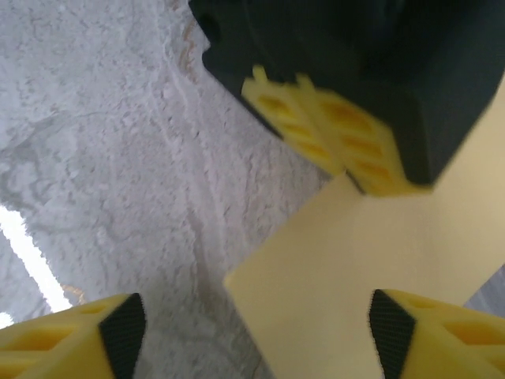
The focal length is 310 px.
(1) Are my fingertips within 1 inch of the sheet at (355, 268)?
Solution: nope
